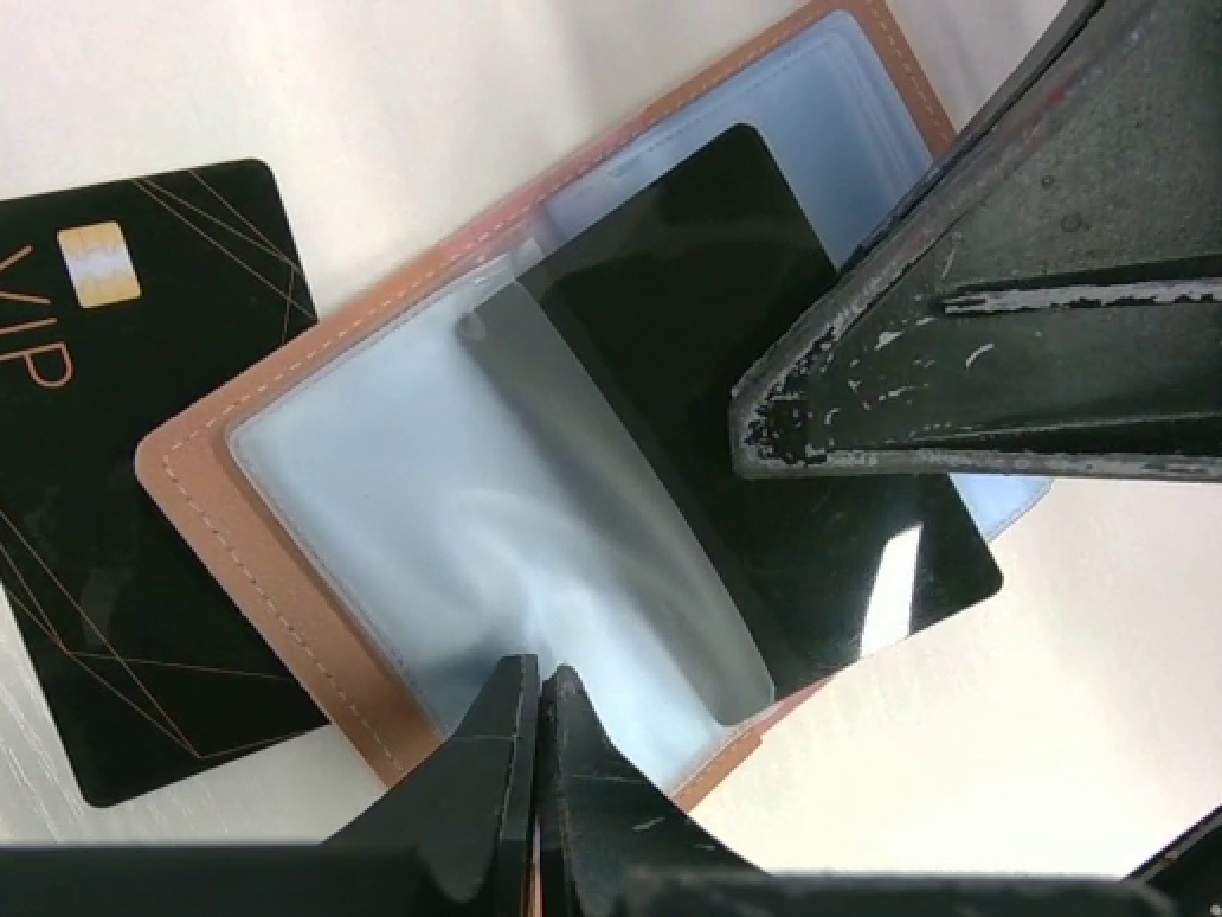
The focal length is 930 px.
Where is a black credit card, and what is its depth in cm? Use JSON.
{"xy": [676, 290], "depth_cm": 14.8}
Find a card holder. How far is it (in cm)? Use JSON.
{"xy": [370, 496], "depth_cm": 14.2}
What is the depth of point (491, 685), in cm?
13.2
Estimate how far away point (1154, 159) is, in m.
0.110
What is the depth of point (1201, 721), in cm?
21.9
